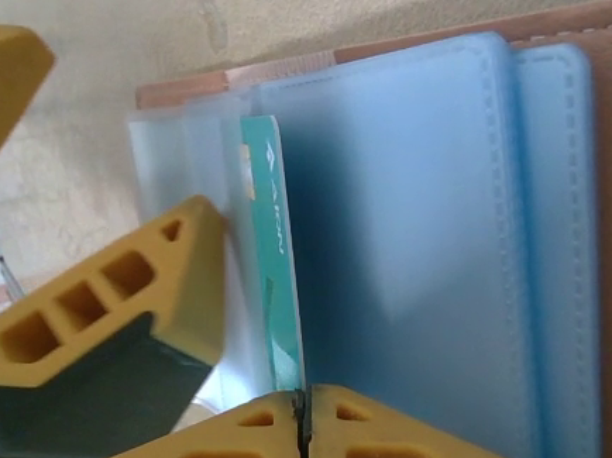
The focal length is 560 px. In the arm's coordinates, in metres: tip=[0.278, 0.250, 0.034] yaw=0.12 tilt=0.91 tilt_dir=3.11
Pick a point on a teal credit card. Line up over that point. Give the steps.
Teal credit card: pixel (271, 260)
Where the gripper would land: (367, 382)
Gap right in the image ≈ -0.010 m
Gap up in the image ≈ 0.025 m
Image right, in the arm's axes = (cos(yaw), sin(yaw)) = (cos(0.12), sin(0.12)) = (0.993, 0.120)
Image up, in the arm's axes = (-sin(yaw), cos(yaw)) = (-0.120, 0.993)
Move = gap right * image right + gap up * image up = -0.010 * (0.993, 0.120) + 0.025 * (-0.120, 0.993) = (-0.013, 0.024) m
Goal = tip + move = (0.278, 0.250) + (-0.013, 0.024) = (0.265, 0.274) m
Distance to move = sqrt((-0.013)^2 + 0.024^2) = 0.027 m
Lined up to begin with (within 0.02 m)? 0.027 >= 0.02, so no
